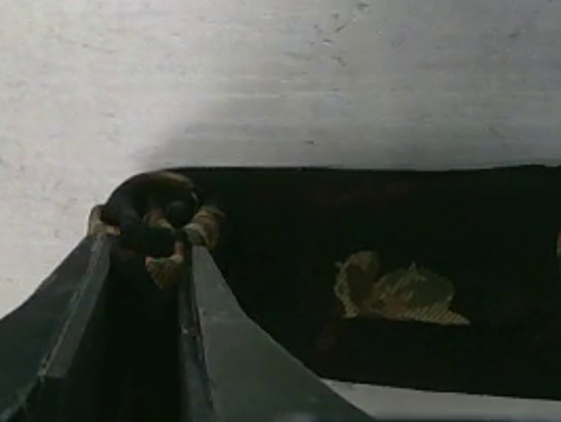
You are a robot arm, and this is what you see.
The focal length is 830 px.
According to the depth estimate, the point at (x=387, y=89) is 6.7 inches from the camera.
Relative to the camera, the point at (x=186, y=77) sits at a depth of 6.9 inches.
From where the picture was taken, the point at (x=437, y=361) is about 6.9 inches away.
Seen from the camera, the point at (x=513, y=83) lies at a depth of 6.5 inches.
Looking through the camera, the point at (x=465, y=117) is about 6.7 inches away.
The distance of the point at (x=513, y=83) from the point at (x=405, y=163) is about 1.0 inches.
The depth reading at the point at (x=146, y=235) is 5.6 inches.
